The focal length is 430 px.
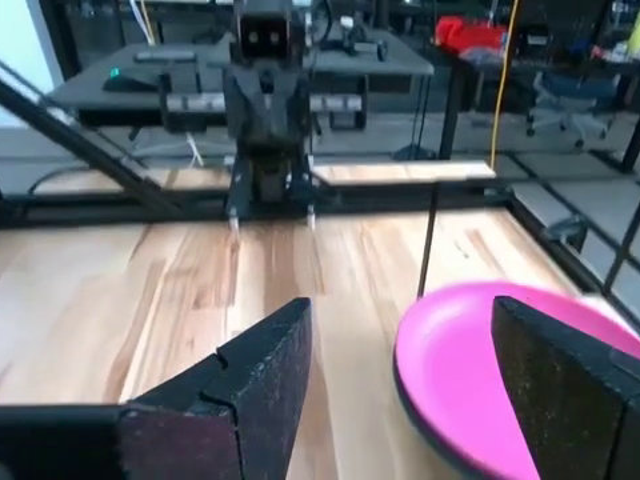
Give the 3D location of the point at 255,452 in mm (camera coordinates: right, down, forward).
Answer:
(-10, 32, 67)

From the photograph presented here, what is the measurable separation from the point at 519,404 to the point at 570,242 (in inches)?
22.31

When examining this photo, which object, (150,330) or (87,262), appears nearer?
(150,330)

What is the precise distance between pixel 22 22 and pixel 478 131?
327.6 centimetres

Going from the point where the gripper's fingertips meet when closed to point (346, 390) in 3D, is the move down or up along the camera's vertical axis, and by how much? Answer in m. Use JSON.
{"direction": "down", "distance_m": 0.116}

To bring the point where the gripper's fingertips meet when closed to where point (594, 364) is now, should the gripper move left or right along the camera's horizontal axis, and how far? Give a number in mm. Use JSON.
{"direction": "right", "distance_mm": 22}

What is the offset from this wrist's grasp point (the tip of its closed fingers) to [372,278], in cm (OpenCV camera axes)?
(4.3, 2.7, 41.3)

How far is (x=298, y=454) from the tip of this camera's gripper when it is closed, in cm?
27.7

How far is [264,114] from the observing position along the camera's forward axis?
34.1 centimetres

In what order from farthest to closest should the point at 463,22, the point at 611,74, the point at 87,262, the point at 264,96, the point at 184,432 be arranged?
the point at 463,22, the point at 611,74, the point at 87,262, the point at 264,96, the point at 184,432

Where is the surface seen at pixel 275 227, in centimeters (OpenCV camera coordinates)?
(-6.0, -1.8, 61.6)

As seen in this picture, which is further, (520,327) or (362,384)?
(362,384)

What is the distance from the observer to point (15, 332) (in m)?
0.452

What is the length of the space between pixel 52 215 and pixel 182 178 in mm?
191

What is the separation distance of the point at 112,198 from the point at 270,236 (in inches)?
9.51

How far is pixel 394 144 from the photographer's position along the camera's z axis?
10.159 ft

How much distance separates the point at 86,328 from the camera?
0.456 metres

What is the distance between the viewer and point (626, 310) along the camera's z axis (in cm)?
41.7

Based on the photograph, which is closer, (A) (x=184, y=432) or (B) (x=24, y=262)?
(A) (x=184, y=432)

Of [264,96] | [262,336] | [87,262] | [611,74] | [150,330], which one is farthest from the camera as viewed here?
[611,74]

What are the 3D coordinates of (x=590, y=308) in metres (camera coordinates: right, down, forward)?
(0.228, 0.058, 0.341)

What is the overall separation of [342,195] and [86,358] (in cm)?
39.7

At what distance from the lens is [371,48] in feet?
3.033

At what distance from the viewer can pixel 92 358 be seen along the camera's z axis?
423 mm

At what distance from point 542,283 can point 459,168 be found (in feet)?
1.033

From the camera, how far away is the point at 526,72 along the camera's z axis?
215.8 cm

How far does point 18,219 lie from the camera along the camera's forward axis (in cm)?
60.7
